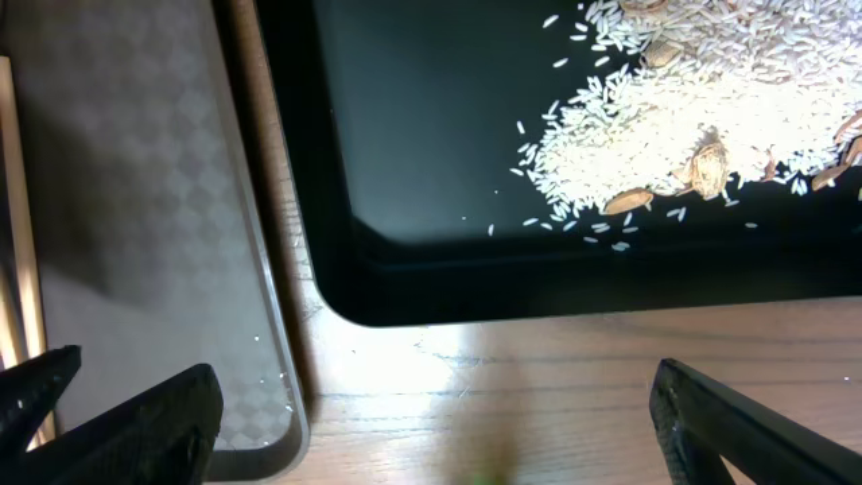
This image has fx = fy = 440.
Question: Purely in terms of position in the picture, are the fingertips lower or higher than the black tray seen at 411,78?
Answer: lower

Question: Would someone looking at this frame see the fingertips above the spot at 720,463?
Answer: yep

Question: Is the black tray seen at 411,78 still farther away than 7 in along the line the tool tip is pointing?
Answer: nope

